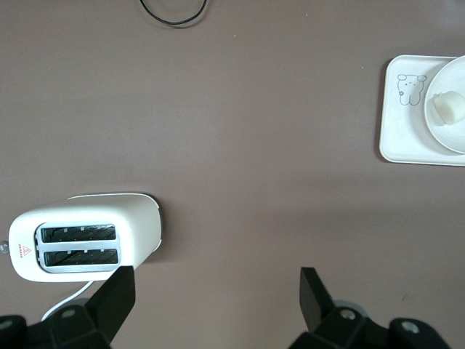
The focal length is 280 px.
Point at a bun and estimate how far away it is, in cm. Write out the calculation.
Position in the image: (448, 107)
Edge pixels: (446, 92), (454, 123)
Apparent size = √((454 - 446)² + (123 - 92)²) = 32 px
Physical size ≈ 6.6 cm
Distance = focal length · physical size / apparent size = 280 · 6.6 / 32 = 57.8 cm
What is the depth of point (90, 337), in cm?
8.5
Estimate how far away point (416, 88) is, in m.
0.595
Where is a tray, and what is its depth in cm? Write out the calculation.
Position in the image: (402, 134)
Edge pixels: (421, 163), (425, 56)
Apparent size = √((425 - 421)² + (163 - 56)²) = 107 px
Physical size ≈ 22.6 cm
Distance = focal length · physical size / apparent size = 280 · 22.6 / 107 = 59.1 cm
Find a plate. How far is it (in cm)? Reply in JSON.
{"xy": [454, 131], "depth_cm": 59.9}
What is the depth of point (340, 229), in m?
0.618
